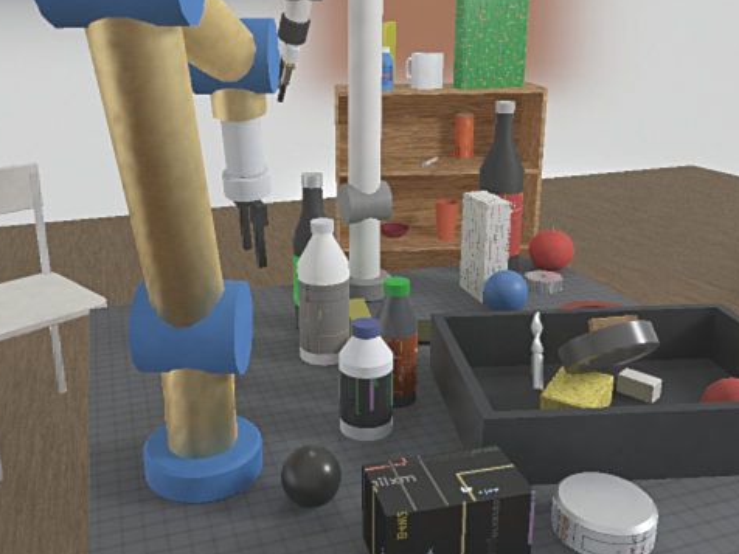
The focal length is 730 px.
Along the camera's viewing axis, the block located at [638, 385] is 88.3 cm out.
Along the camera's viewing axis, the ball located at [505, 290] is 110.4 cm out.
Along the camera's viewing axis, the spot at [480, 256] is 116.6 cm out.
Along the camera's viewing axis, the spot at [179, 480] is 68.1 cm out.
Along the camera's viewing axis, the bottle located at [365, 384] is 77.7 cm out.
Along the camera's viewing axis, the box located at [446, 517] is 58.5 cm out.
